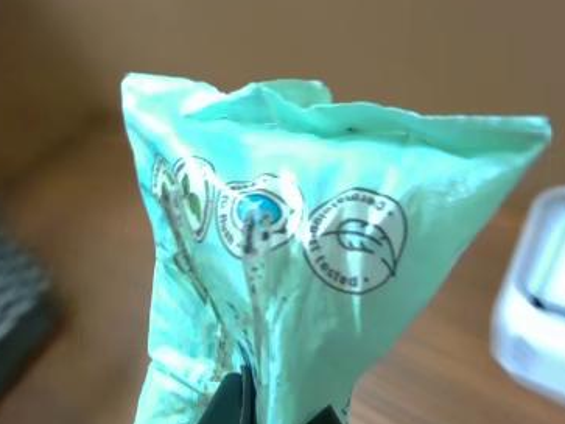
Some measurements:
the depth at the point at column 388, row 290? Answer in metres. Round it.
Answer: 0.08 metres
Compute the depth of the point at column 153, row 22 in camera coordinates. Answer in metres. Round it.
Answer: 0.66 metres
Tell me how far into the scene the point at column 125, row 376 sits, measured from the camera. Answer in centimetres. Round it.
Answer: 49 centimetres
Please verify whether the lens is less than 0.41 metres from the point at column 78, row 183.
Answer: nope
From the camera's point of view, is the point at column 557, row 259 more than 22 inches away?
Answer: nope
